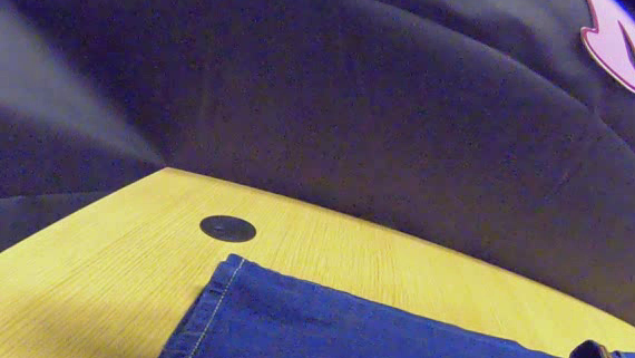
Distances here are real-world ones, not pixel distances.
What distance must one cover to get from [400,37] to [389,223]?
0.250 m

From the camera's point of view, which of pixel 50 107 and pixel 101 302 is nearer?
pixel 101 302

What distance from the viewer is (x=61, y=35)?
33.1 centimetres

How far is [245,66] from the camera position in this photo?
0.359 metres

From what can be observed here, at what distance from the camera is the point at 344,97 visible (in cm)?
36.6

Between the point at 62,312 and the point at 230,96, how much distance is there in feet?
0.982

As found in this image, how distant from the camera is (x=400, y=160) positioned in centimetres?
39.4

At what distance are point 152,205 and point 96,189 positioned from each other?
0.462ft

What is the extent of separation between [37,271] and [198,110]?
270 millimetres

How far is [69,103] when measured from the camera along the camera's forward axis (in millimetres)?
367

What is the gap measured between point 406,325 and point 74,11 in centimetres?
50.9

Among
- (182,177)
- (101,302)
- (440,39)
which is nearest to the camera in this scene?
(101,302)

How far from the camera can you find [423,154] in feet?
1.261

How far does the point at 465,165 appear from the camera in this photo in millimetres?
381

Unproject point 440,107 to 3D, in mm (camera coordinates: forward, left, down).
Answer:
(353, -132, -88)

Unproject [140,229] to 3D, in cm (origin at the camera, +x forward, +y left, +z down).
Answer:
(30.2, 16.5, 5.0)

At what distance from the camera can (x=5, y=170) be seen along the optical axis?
0.335m

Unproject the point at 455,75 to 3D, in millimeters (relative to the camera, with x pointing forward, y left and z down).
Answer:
(331, -146, -123)

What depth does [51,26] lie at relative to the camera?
1.055 ft

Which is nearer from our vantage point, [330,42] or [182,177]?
[330,42]

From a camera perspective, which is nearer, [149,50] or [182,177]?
[149,50]

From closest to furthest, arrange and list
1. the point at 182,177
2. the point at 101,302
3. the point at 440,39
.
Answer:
the point at 101,302, the point at 440,39, the point at 182,177

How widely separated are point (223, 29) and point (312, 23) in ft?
0.294
